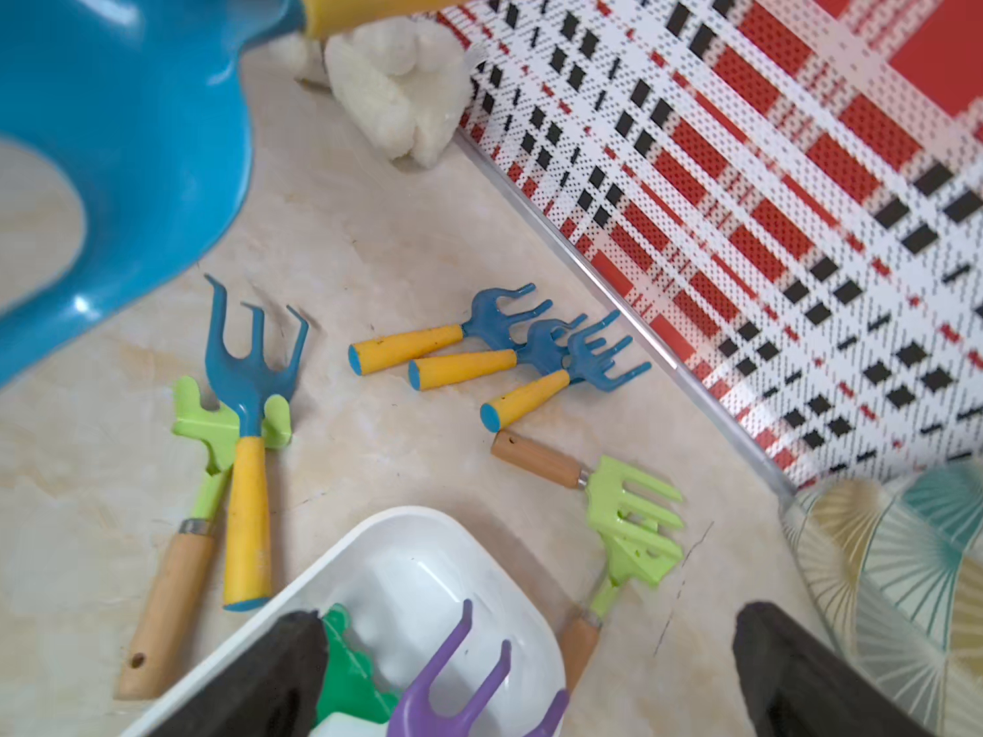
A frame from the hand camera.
To be in line with the yellow handle seen at column 378, row 353, the fingertips should slide 12.8 centimetres to the left.
The gripper's remaining advance to be level with the yellow handle seen at column 378, row 353 is 28.7 centimetres.
